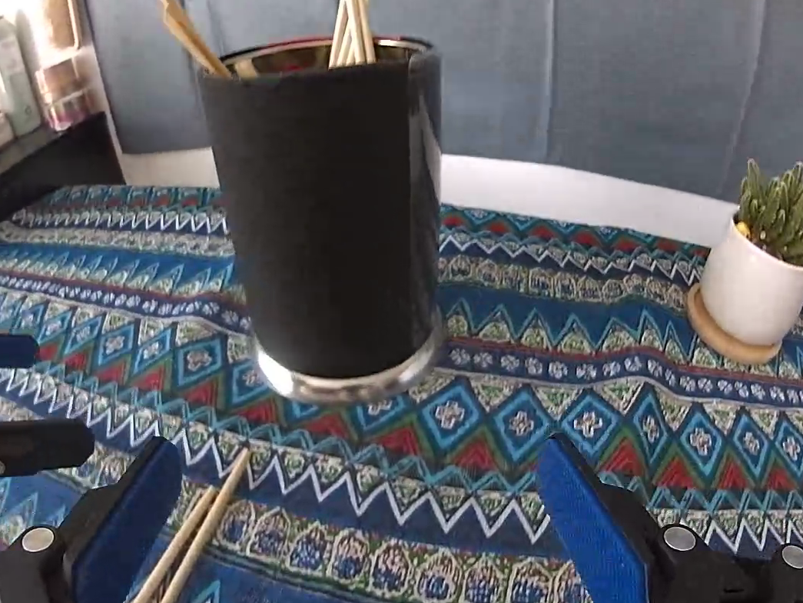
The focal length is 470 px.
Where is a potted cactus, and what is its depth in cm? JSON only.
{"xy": [757, 277], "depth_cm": 20.2}
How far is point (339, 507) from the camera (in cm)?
19.5
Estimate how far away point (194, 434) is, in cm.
23.0
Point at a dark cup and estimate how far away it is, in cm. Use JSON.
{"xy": [325, 159], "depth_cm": 16.6}
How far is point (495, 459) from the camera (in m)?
0.208
